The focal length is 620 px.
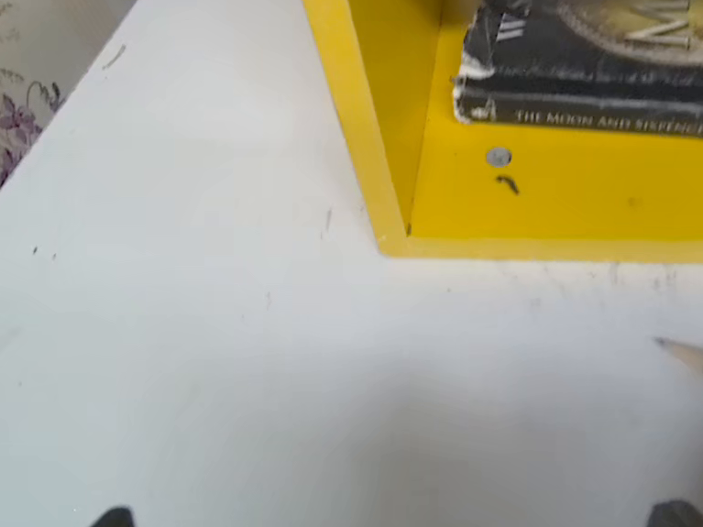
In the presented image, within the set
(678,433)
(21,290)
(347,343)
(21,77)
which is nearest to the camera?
(678,433)

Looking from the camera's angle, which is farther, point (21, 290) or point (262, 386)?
point (21, 290)

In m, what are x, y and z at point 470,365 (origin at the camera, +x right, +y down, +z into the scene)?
(0.039, 0.030, 0.201)

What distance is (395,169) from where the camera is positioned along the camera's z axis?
19.9 cm

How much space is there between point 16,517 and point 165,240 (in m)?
0.102

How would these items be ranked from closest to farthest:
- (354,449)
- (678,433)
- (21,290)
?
(678,433) → (354,449) → (21,290)

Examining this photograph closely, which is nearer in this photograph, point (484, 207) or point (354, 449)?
point (354, 449)

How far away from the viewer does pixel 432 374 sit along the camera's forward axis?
203mm

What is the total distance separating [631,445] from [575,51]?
0.134m

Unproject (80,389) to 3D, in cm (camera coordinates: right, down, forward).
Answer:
(-9.5, 4.0, 23.5)

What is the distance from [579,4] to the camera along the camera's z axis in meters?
0.239

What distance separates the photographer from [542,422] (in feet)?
0.611

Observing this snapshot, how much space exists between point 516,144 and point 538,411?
0.094 metres

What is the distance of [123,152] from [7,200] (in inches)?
2.23

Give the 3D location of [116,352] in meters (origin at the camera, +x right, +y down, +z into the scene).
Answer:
(-0.085, 0.029, 0.240)

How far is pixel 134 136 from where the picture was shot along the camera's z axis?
31.0 cm

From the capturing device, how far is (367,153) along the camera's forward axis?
18.8 centimetres

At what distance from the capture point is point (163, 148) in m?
0.298

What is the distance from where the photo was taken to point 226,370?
8.79 inches

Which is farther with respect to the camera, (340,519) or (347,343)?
(347,343)

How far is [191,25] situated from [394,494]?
0.276m

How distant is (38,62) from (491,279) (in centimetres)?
32.3

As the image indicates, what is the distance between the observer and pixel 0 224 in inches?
11.70
